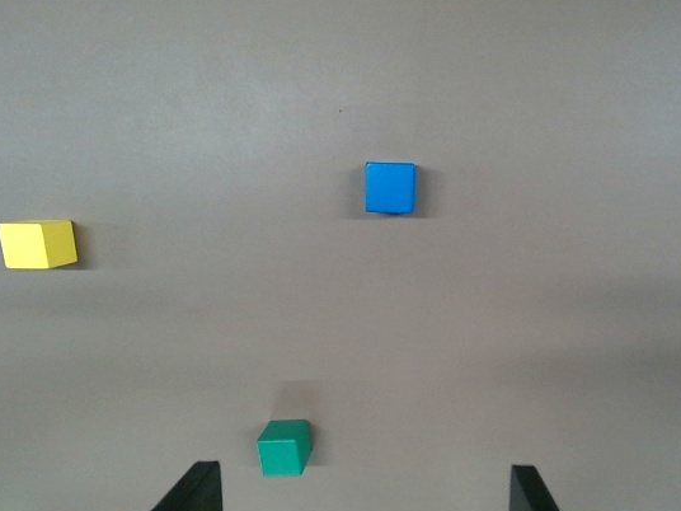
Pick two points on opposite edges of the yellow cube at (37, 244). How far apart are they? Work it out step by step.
True size ≈ 5.1 cm
Edge pixels: (36, 222), (39, 269)
Size in the image = √((39 - 36)² + (269 - 222)²) = 47 px
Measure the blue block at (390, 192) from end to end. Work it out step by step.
True size ≈ 4.9 cm
Edge pixels: (390, 163), (390, 212)
Size in the image = 212 - 163 = 49 px
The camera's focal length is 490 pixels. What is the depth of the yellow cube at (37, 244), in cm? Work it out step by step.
Depth = focal length · true size / size in the image = 490 · 5.1 / 47 = 53.2 cm
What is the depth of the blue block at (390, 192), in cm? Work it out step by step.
Depth = focal length · true size / size in the image = 490 · 4.9 / 49 = 49.0 cm
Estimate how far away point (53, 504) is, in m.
0.674
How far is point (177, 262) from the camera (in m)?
0.580
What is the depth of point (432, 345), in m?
0.587
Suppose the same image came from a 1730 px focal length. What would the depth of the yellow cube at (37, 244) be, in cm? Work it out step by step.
Depth = focal length · true size / size in the image = 1730 · 5.1 / 47 = 187.7 cm
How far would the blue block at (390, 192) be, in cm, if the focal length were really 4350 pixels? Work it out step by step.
Depth = focal length · true size / size in the image = 4350 · 4.9 / 49 = 435.0 cm
